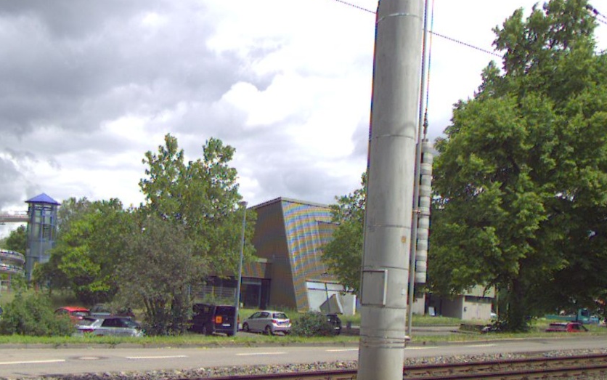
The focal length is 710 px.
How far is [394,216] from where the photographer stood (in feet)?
27.4

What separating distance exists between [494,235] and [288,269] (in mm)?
37553

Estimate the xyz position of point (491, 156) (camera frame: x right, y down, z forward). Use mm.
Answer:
(6777, -1079, 28218)

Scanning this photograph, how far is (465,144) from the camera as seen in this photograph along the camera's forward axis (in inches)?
1130

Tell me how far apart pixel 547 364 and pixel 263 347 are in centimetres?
637

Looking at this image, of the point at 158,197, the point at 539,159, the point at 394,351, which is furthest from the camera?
the point at 158,197

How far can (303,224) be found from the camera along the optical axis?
219 ft

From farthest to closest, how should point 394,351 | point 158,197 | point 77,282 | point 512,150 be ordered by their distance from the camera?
point 77,282
point 158,197
point 512,150
point 394,351

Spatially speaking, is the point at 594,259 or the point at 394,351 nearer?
the point at 394,351

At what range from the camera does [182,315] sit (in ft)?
88.4

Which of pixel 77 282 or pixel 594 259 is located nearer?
pixel 594 259

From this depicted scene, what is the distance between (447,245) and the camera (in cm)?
2801

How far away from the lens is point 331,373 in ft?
38.9

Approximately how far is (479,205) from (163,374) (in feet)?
65.1

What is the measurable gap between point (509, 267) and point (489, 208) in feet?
7.68

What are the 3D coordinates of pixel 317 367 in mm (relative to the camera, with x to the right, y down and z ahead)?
(240, 2823, 11821)

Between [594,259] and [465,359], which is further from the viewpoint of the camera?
[594,259]

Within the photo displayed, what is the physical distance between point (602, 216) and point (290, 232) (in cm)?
3133

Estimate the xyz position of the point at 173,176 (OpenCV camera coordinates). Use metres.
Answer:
(-7.49, -0.75, 41.00)

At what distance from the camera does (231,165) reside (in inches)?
1629

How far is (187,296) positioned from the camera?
26.2 m

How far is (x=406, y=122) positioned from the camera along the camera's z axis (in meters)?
8.53

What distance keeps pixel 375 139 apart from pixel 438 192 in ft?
72.5
